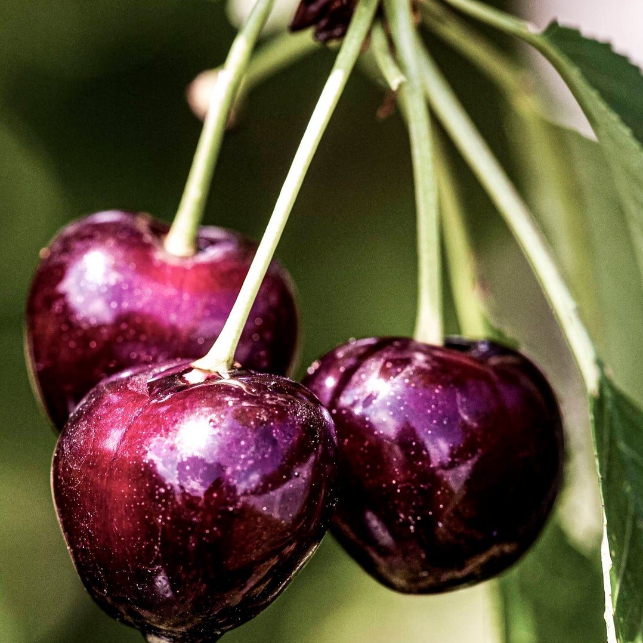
Need depth of the slender stem at (512, 214) from the camera.
5.3 in
Not the pixel distance, the real one: how far is the slender stem at (512, 214) from the surface at (144, 288)?
1.4 in
Need depth of the dark purple cherry at (192, 497) from the camera.
4.5 in
Distance between the surface at (109, 317) and the dark purple cherry at (192, 497) please
1.1 in
